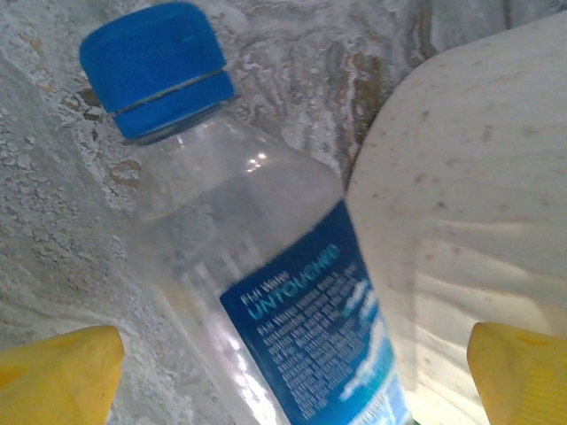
Question: Quick one: depth of the grey marbled table @ (54,221)?
Answer: 9.8 centimetres

Question: Quick one: depth of the blue cap @ (155,62)?
Answer: 6.9 centimetres

Question: Quick one: depth of the spot at (448,394)?
Answer: 12.1 centimetres

Question: Quick one: depth of the spot at (469,71)?
Answer: 13.6 centimetres

Question: Quick one: depth of the spot at (414,383)?
Answer: 13.5 centimetres

Question: Quick one: depth of the spot at (75,236)?
Answer: 10.1 centimetres

